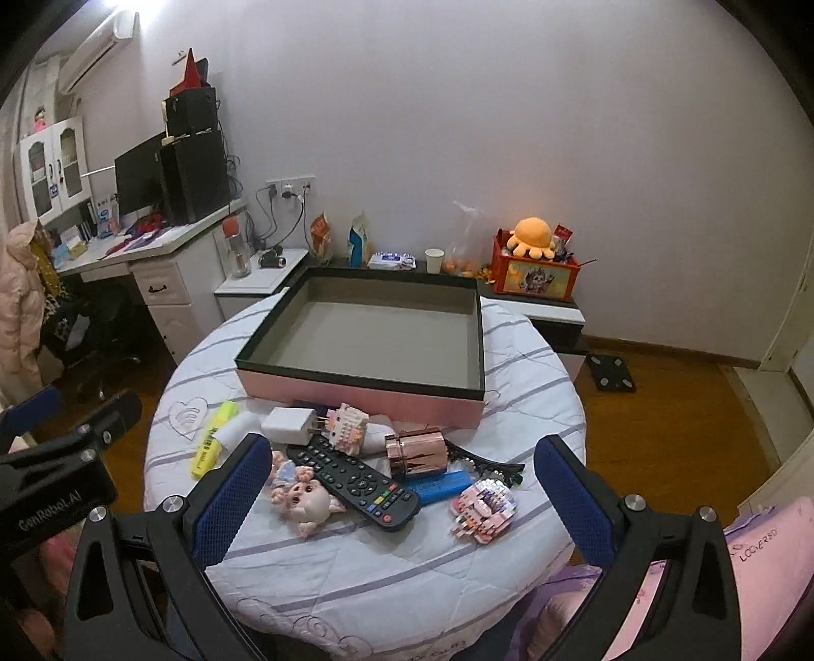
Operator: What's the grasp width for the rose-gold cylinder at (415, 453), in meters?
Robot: Roughly 0.052 m.
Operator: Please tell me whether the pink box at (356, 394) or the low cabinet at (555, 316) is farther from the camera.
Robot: That would be the low cabinet.
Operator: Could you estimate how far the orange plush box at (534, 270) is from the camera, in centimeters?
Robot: Looks like 105.4 cm.
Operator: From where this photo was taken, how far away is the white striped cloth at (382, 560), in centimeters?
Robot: Roughly 21.9 cm.
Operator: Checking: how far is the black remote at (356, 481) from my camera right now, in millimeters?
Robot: Approximately 257 mm.
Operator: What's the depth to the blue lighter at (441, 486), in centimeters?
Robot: It's roughly 26.3 cm from the lens.
